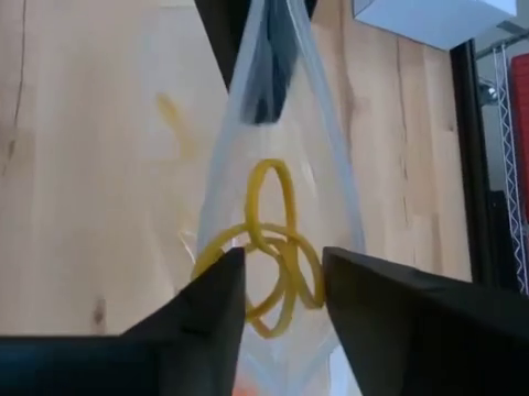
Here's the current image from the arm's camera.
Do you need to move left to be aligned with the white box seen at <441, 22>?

No.

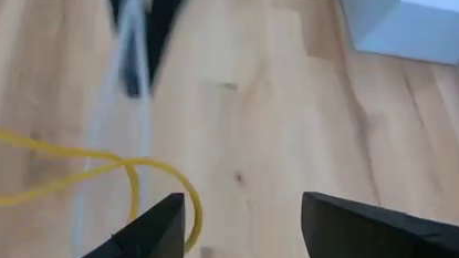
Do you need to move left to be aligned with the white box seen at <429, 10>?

No.

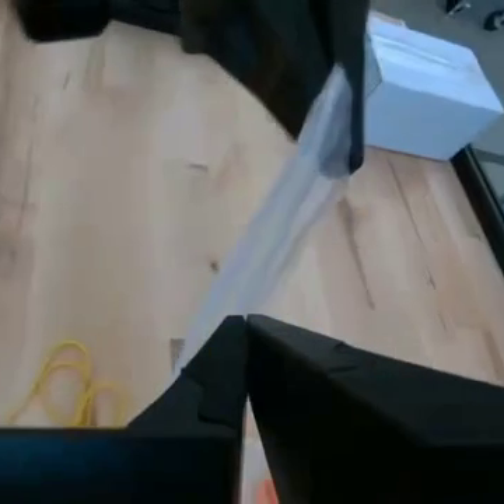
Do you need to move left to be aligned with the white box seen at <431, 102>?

No.

